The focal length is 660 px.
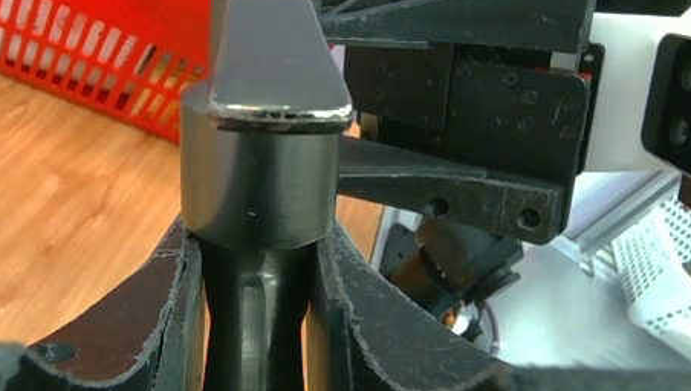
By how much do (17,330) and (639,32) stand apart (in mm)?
413

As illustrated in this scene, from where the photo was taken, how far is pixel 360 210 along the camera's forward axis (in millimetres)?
741

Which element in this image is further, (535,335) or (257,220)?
(535,335)

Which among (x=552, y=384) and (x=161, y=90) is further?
(x=161, y=90)

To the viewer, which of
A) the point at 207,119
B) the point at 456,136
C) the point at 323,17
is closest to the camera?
the point at 207,119

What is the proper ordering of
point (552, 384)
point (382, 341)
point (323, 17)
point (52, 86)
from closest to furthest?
point (552, 384)
point (382, 341)
point (323, 17)
point (52, 86)

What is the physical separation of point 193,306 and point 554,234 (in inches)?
7.10

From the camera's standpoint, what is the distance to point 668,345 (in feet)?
3.026

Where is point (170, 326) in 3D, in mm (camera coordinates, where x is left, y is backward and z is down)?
(23, -85, 17)

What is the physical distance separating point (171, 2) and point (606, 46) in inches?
14.33

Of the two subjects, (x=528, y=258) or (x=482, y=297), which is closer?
(x=482, y=297)

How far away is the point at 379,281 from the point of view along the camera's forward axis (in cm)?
10.7

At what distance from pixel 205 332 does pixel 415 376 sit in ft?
0.184

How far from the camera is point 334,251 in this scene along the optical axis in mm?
121

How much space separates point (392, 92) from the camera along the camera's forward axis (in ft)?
0.901

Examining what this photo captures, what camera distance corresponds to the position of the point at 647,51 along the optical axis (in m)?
0.236

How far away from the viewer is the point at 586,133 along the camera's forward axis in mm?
253

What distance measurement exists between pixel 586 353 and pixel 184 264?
30.75 inches

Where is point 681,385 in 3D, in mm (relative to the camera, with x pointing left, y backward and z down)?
(-17, -37, 10)

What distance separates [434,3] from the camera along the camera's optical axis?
0.223 metres

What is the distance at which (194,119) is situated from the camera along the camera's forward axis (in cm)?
10.8

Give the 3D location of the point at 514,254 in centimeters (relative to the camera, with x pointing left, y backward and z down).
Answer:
(-13.7, -57.4, 4.8)
